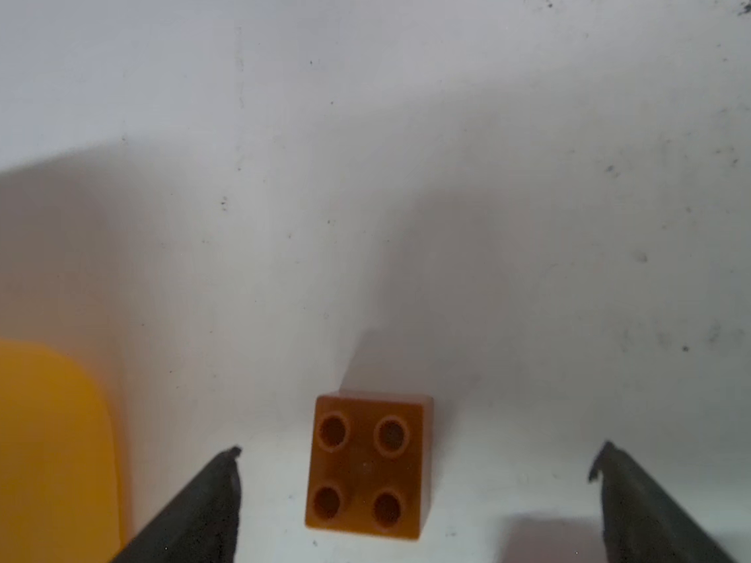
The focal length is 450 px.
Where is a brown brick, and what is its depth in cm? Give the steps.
Location: (366, 468)
Edges: (310, 458), (429, 469)
Span in pixels = √((429 − 310)² + (469 − 458)²) = 120 px
Real span ≈ 3.3 cm
Distance from the camera = focal length × real span ÷ span in pixels = 450 × 3.3 ÷ 120 = 12.4 cm
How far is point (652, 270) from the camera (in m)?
0.139
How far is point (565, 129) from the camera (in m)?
0.156
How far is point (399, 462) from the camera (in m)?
0.119
